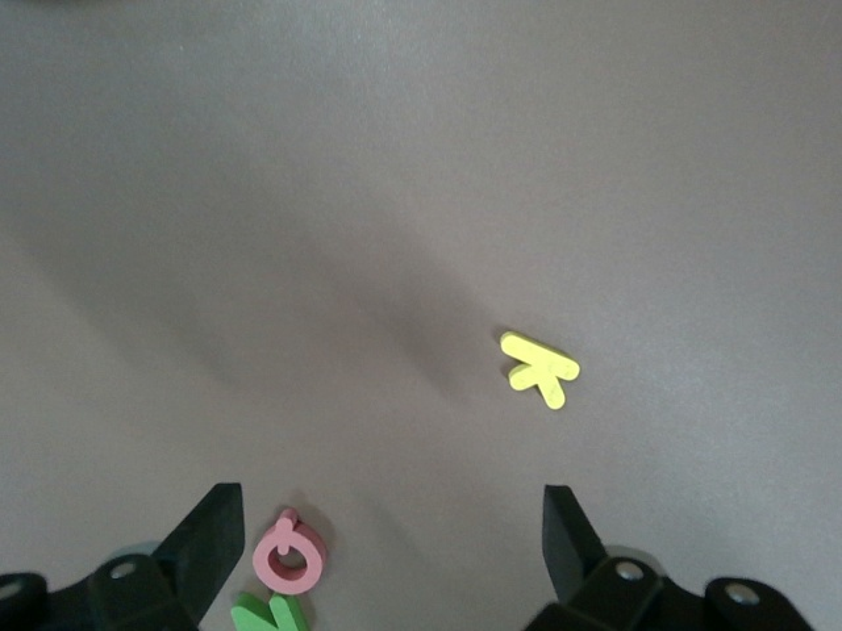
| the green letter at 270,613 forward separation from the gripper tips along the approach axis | 72 millimeters. |
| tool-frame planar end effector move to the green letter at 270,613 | Left: 64 millimeters, down: 85 millimeters. |
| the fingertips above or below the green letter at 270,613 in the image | Above. |
